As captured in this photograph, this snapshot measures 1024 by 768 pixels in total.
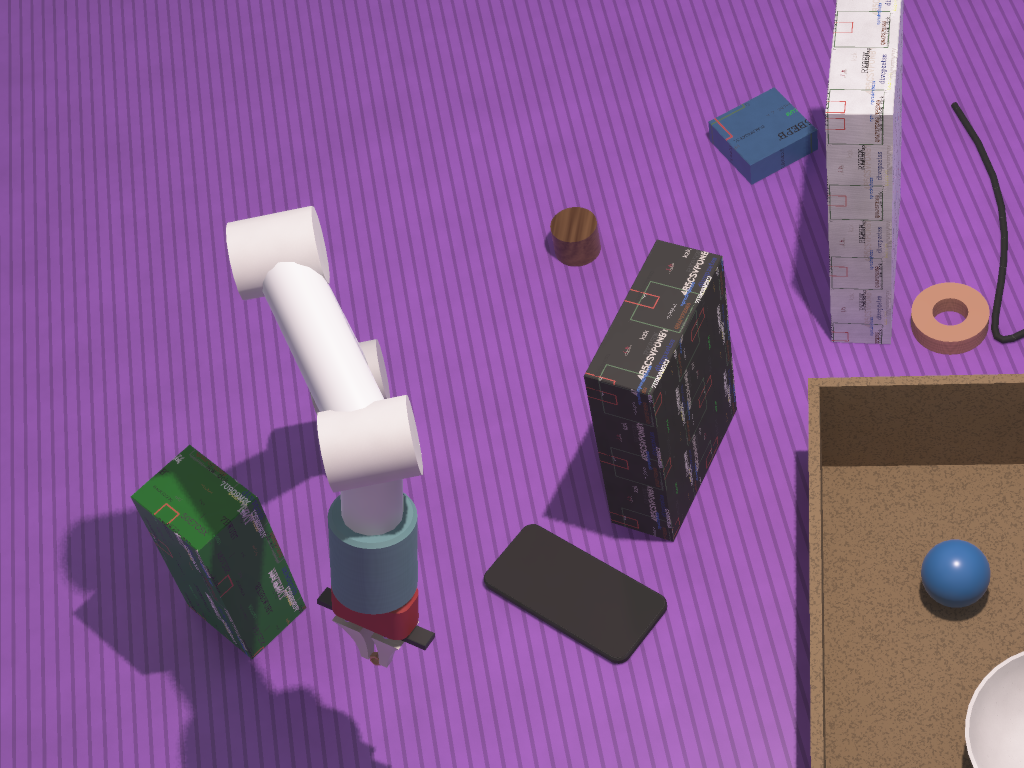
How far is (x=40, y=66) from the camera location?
221.4 cm

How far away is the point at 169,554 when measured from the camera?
65.11 inches

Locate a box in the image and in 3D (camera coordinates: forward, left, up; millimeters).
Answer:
(220, 550), at (1589, 234, -134)

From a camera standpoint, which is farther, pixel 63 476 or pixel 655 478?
pixel 63 476

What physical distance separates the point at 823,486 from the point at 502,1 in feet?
2.403

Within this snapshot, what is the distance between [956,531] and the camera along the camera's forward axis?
1677 millimetres

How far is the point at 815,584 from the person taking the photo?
1.531 meters

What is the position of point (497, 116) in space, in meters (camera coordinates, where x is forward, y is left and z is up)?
(2.062, 0.015, 0.279)

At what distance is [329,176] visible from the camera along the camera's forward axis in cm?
204.4

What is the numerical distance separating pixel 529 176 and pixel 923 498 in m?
0.547

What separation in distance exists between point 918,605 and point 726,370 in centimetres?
26.0

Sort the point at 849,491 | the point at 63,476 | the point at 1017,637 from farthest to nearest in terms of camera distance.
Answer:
the point at 63,476
the point at 849,491
the point at 1017,637

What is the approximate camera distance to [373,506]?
1390mm

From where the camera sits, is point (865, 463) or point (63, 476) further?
point (63, 476)

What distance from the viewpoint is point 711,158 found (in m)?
1.982

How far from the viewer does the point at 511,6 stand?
2.162 meters

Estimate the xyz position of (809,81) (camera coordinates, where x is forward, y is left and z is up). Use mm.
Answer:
(2027, -305, 310)

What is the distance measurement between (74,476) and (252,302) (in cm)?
24.8
